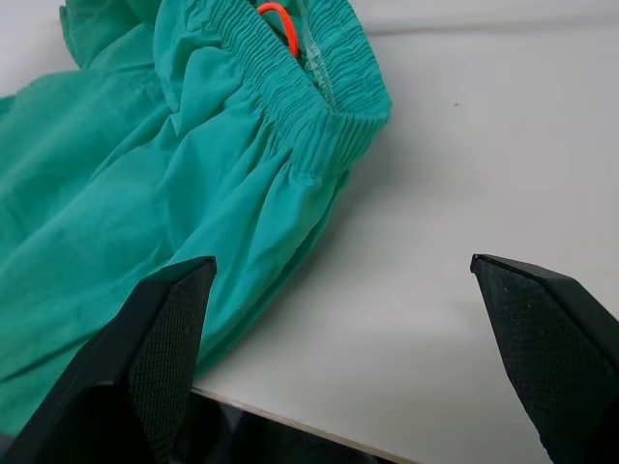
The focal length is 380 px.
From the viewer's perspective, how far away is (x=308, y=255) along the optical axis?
0.511 feet

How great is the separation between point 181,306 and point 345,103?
10.2 cm

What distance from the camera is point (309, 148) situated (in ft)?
0.424

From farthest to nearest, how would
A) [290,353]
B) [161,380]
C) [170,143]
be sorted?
[170,143] > [290,353] > [161,380]

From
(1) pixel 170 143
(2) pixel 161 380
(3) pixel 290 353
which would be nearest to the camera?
(2) pixel 161 380

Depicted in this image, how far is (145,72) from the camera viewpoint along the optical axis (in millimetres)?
225

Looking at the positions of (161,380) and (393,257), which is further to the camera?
(393,257)

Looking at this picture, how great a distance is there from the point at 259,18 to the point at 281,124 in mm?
58

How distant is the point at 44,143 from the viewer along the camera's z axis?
20.8 cm

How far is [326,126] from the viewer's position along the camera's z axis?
0.405ft

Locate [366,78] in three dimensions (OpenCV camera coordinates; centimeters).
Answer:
(2.4, -5.8, 14.5)

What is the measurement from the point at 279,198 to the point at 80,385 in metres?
0.091

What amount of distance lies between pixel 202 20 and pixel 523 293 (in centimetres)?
19.5

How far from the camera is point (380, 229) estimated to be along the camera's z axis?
152mm

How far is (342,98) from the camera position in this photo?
0.480 feet

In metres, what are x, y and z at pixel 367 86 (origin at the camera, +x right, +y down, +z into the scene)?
(0.024, -0.055, 0.145)

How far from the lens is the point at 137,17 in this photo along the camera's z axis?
0.244 m

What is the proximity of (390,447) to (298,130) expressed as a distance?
0.354ft

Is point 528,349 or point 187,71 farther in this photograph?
point 187,71

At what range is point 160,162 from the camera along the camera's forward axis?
7.46 inches

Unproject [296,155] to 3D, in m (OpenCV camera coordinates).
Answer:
(-0.003, -0.027, 0.135)

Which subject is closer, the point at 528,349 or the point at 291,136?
the point at 528,349

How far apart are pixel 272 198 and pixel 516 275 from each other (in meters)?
0.083
